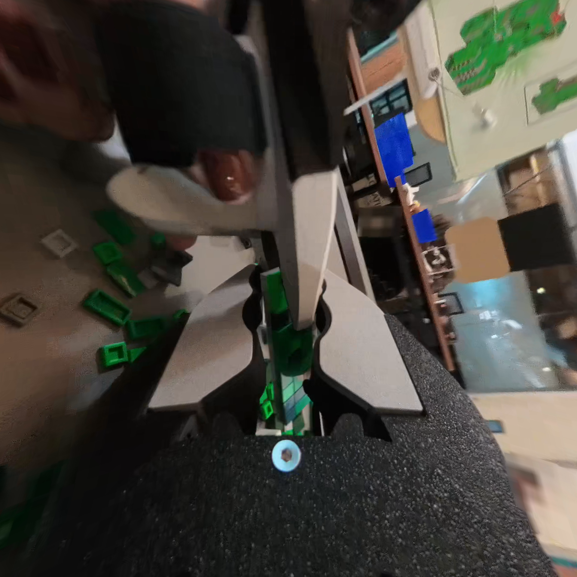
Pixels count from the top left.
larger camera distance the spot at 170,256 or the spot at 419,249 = spot at 419,249
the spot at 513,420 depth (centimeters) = 317
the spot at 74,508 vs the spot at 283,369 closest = spot at 74,508
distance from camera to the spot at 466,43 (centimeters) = 25
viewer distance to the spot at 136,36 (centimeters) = 4
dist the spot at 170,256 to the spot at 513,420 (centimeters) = 463
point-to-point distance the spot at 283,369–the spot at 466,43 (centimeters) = 38
